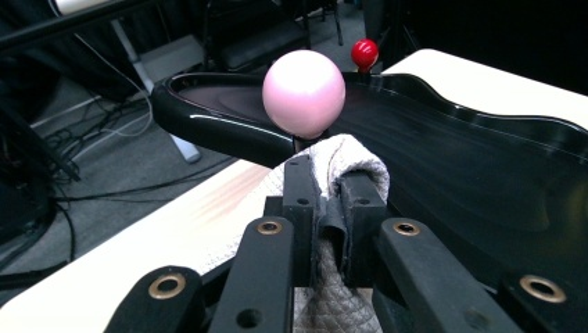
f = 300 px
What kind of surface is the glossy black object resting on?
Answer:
It is resting on a pale, light-coloured tabletop.
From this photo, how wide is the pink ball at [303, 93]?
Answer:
1 inch
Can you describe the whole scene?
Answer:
A black two-fingered gripper is pinching a grey-white cloth over a pale tabletop. Just beyond it is a shiny black object with a curved rim, along with a pink ball and a red ball. In the background there is a grey floor with loose cables and dark furniture.
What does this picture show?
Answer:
A black gripper holds a grey-white cloth near a glossy black tray-like object with a pink ball and a smaller red ball by it.
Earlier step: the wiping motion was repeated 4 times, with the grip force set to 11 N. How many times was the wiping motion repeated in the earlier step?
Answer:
The wiping motion was repeated 4 times.
